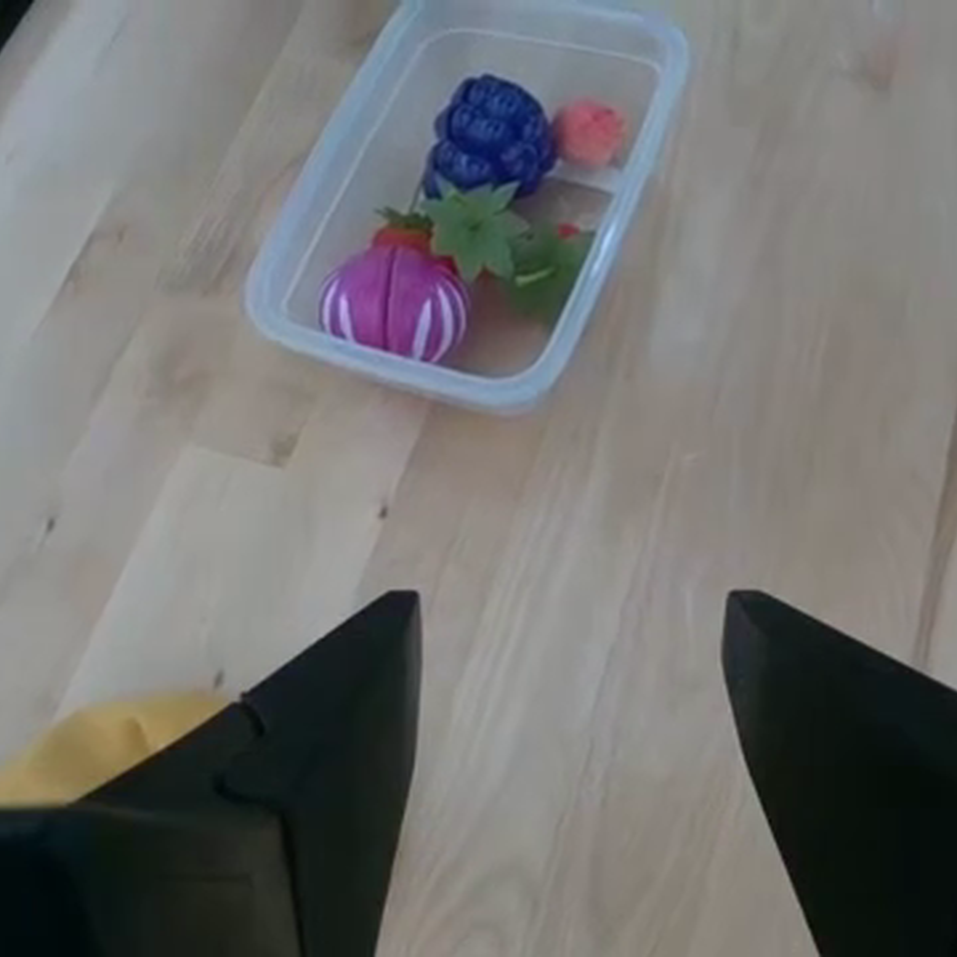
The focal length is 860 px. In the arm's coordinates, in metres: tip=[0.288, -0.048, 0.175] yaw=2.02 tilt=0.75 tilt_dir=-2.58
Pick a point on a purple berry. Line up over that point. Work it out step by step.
Purple berry: pixel (493, 120)
Where the gripper would land: (596, 762)
Offset right in the image: about -0.027 m
Offset up in the image: about 0.227 m
Image right, in the arm's axes = (cos(yaw), sin(yaw)) = (cos(2.02), sin(2.02)) = (-0.434, 0.901)
Image up, in the arm's axes = (-sin(yaw), cos(yaw)) = (-0.901, -0.434)
Move = offset right * image right + offset up * image up = -0.027 * (-0.434, 0.901) + 0.227 * (-0.901, -0.434) = (-0.193, -0.123) m
Goal = tip + move = (0.288, -0.048) + (-0.193, -0.123) = (0.095, -0.171) m
Length of the move = sqrt((-0.193)^2 + (-0.123)^2) = 0.229 m
Lined up to begin with (within 0.02 m)? 0.229 >= 0.02, so no
